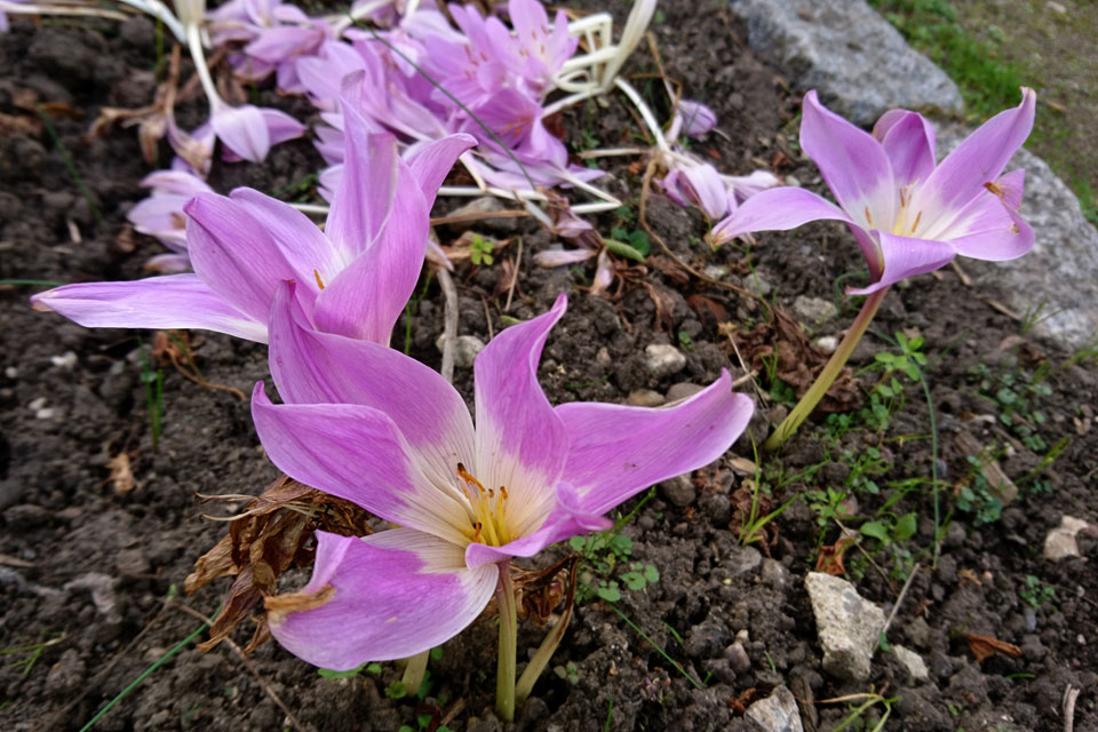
The flower stem seen at (827, 372) sits 37.7 cm from the camera.
The veined petal seen at (519, 421) lies at roughly 23.5 cm from the camera.
The surface at (1043, 475) sits 44.3 cm from the camera.
The veined petal seen at (519, 421) and the flower stem seen at (827, 372) are 18.9 cm apart.
From the lens, the withered foliage clump seen at (270, 549) is about 25.2 cm away.
The distance from the camera to the large gray stone seen at (844, 626) is 35.2 cm.
The z-distance from the camera to the surface at (257, 535) is 25.1 cm.
